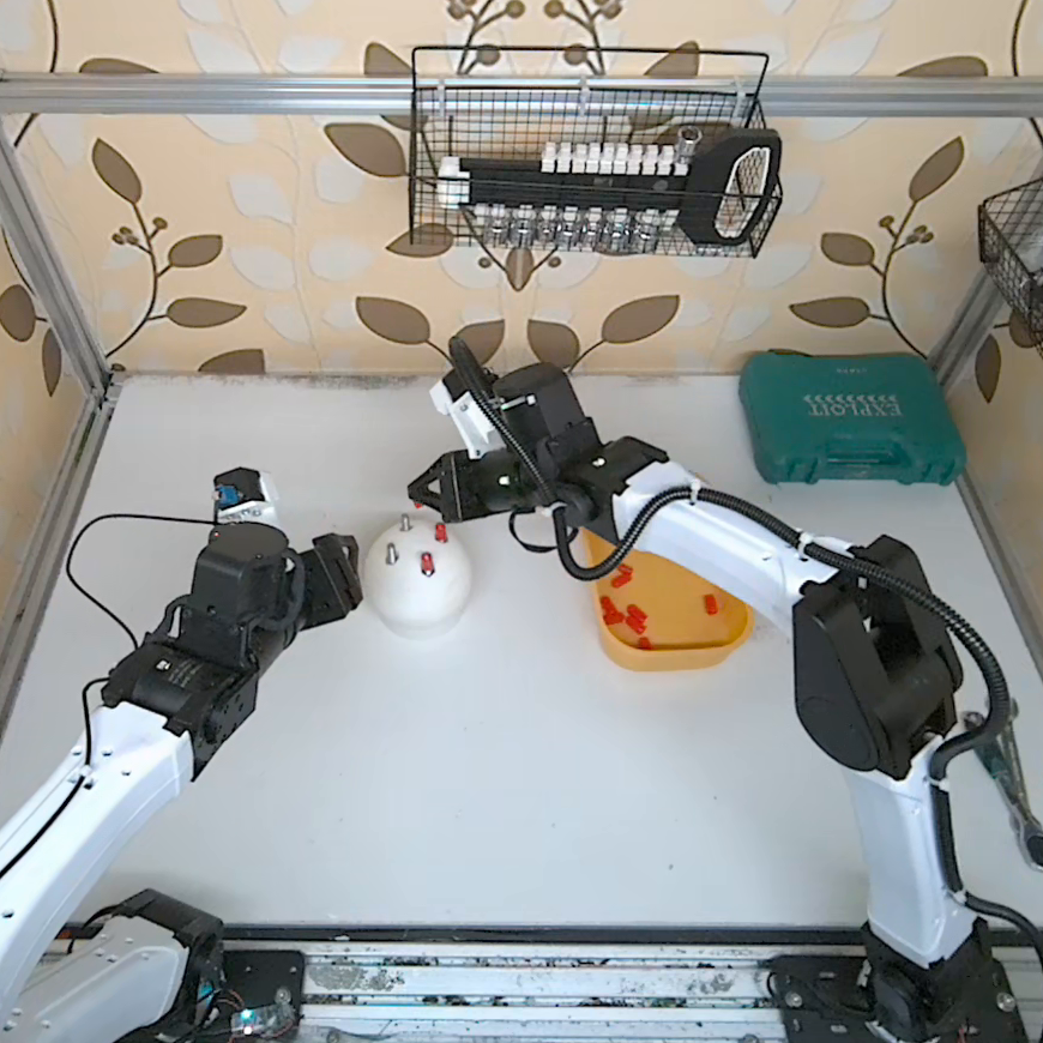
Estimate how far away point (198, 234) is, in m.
1.090
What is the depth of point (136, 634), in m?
0.647
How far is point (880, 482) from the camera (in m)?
1.101
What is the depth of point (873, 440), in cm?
109.8
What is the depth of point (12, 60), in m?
0.934
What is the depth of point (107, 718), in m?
0.545
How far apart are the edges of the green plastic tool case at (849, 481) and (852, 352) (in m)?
0.191
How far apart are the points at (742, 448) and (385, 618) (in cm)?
52.5
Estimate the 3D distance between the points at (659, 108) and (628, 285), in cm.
26.0
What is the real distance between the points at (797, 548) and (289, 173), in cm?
73.2
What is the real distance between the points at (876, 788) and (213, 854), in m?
0.960
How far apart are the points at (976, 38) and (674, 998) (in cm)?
97.7
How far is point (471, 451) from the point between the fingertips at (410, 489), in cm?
11.2
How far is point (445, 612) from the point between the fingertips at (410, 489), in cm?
13.4
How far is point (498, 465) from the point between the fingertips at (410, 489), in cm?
13.6
